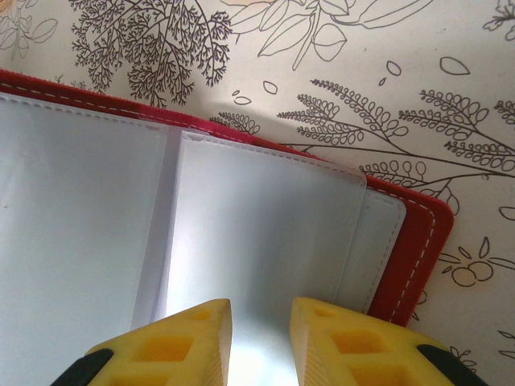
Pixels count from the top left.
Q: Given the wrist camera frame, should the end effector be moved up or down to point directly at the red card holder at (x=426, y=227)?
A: Up
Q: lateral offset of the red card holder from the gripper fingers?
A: Right by 1.6 in
